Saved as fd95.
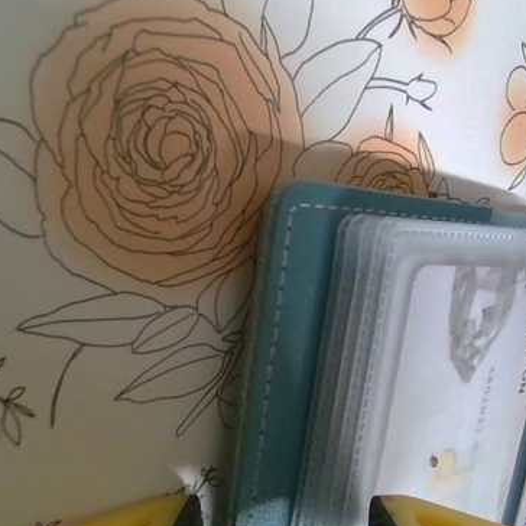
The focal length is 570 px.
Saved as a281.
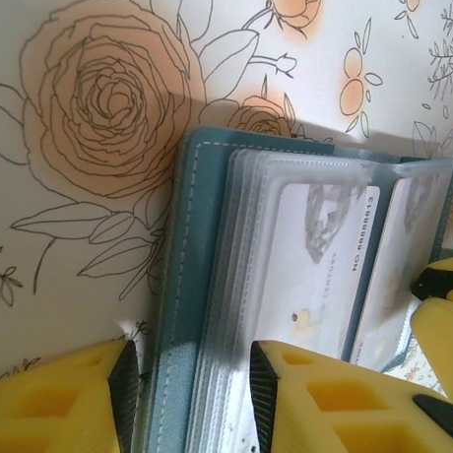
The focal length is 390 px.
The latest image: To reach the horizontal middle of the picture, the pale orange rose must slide right.
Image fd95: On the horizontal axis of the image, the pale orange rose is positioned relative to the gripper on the left.
